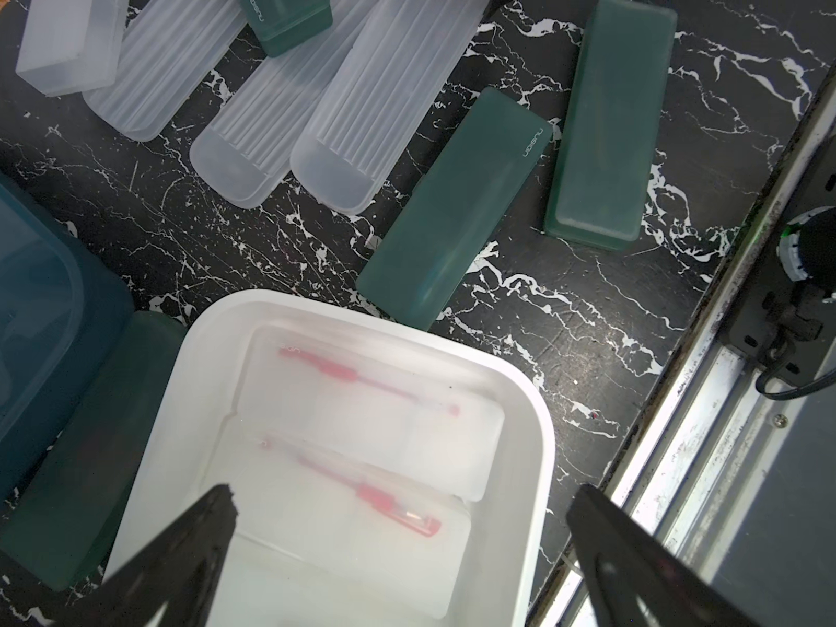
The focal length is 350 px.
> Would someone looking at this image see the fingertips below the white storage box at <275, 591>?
No.
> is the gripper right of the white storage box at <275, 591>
Yes.
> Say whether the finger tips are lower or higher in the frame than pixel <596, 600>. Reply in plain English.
The finger tips are higher in the frame.
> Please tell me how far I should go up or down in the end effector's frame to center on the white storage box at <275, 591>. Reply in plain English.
The white storage box at <275, 591> is 20.6 cm down.
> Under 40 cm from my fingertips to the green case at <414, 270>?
Yes.
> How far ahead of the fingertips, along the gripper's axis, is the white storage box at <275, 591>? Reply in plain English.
8.0 cm in the pointing direction.
